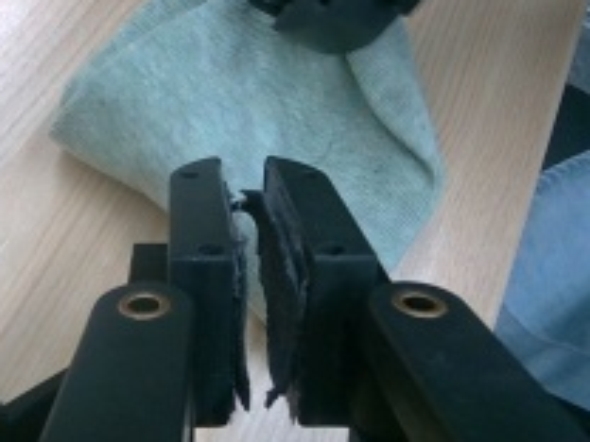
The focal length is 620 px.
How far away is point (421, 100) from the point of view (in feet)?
0.529

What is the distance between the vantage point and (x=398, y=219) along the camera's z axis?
15.9cm

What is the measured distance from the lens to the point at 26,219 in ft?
0.470

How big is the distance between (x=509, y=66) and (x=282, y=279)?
15.1cm

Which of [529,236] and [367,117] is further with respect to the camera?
[529,236]

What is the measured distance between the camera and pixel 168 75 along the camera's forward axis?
5.38 inches

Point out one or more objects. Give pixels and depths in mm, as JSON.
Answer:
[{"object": "sock", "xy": [265, 94], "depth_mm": 147}]

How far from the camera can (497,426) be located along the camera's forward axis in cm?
5.8

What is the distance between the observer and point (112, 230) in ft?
0.492

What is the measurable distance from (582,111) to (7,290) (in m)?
0.344

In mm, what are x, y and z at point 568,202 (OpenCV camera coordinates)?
(131, -9, 323)

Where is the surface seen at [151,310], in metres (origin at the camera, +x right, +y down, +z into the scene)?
(-0.017, 0.011, 0.071)

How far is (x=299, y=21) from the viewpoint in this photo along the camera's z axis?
122 millimetres

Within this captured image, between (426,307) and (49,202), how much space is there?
0.105 metres

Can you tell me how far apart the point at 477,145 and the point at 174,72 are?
0.101m

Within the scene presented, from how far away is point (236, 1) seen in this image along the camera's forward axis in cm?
14.5

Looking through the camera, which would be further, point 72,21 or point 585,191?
point 585,191

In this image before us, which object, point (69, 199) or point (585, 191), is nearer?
point (69, 199)
